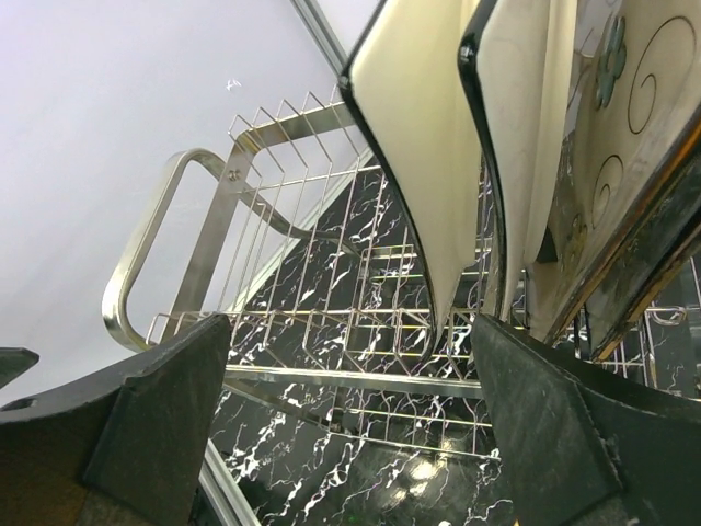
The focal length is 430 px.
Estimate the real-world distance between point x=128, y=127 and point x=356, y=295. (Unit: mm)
450
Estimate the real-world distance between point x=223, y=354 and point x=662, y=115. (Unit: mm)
146
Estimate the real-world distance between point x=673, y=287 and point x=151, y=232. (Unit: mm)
589
